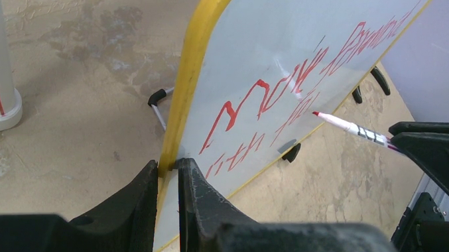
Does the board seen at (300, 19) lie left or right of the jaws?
right
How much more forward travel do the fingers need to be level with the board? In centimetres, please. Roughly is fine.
3
